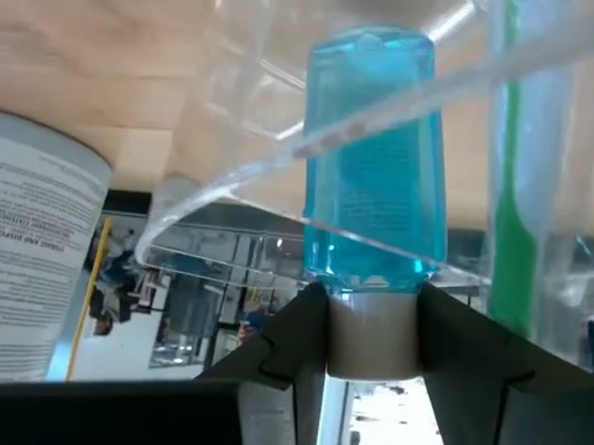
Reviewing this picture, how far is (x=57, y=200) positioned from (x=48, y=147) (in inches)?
1.25

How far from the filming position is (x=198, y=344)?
3.440 meters

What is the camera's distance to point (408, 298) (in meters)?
0.091

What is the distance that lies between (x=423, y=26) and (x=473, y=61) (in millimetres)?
22

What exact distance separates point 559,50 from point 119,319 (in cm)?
504.4

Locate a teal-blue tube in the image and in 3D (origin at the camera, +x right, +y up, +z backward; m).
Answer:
[375,162], at (0.019, 0.014, -0.093)

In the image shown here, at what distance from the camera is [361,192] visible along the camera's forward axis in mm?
93

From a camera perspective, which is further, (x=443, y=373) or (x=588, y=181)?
(x=588, y=181)

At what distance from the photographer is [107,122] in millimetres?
233

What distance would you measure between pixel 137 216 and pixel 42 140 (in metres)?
0.120

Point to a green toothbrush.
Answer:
(514, 186)

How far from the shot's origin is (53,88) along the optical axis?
0.674 ft

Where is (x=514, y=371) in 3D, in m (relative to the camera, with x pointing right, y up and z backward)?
(0.033, -0.023, -0.058)

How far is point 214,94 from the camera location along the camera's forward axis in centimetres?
18.0

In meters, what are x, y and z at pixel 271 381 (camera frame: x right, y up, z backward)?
(-0.004, -0.023, -0.058)

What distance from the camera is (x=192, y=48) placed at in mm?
154

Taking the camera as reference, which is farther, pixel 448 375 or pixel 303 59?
pixel 303 59

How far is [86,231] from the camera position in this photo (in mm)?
281

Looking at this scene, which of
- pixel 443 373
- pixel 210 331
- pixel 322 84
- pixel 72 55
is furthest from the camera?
pixel 210 331
